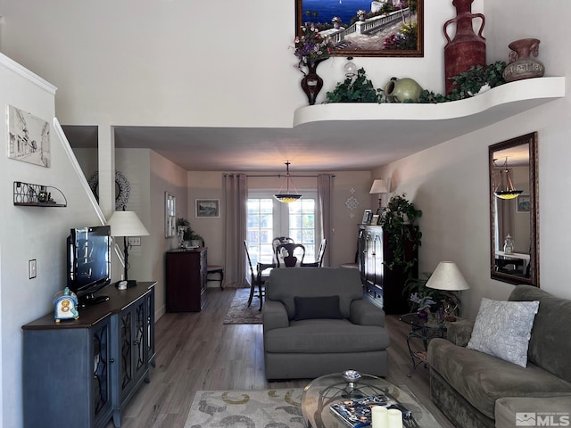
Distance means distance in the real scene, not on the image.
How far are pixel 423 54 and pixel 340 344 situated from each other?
3.03 meters

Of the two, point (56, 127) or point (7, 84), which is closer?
point (7, 84)

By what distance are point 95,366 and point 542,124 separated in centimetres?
380

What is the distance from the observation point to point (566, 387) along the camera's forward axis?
8.02 ft

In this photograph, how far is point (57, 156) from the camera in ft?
10.2

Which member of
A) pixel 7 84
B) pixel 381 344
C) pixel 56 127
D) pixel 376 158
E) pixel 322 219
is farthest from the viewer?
pixel 322 219

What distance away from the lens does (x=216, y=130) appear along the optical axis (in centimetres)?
437

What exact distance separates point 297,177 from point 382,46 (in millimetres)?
4675

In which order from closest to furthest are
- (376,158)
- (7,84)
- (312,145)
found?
(7,84)
(312,145)
(376,158)

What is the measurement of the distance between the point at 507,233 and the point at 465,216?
833 millimetres

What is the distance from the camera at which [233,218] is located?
8609mm

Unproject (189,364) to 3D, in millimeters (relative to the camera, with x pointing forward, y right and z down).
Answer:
(4148, -969, 1519)

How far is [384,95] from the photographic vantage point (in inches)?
166

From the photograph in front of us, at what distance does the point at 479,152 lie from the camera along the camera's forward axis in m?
4.30

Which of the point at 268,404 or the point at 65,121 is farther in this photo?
the point at 65,121

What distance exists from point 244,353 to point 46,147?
2809 mm

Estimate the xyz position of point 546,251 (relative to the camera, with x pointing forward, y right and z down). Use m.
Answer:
(3.29, 2.09, 0.30)

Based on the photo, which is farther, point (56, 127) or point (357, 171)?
point (357, 171)

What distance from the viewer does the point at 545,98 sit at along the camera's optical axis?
3129mm

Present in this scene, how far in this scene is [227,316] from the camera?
6.09 meters

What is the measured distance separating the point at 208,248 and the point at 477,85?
6.29 meters

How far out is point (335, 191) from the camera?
8836mm

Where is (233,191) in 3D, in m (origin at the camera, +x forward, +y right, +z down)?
(8.64, -1.10, -0.48)
